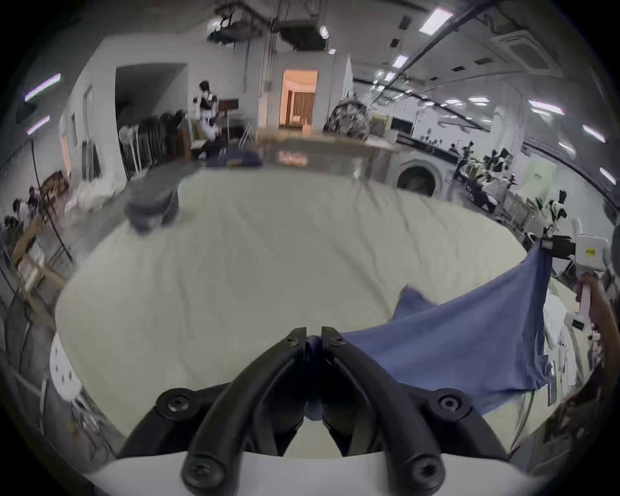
1. Determine whether the point at <231, 170> is positioned at a distance of less than 46 cm from the camera.
[a] No [b] Yes
a
2. Looking at this photo, is the point at <180, 330> or the point at <276, 176> farther from where the picture was taken?
[a] the point at <276, 176> [b] the point at <180, 330>
a
3. The point at <331, 132> further away than the point at <216, 322>?
[a] No [b] Yes
b
4. Guess how far the point at <348, 265> is from the lens.
[a] 84.1 cm [b] 178.5 cm [c] 378.9 cm [d] 39.6 cm
d
5. Give me the range from the camera to the point at <463, 282>.
[a] 179.7 cm [b] 84.0 cm [c] 18.3 cm [d] 39.2 cm
d
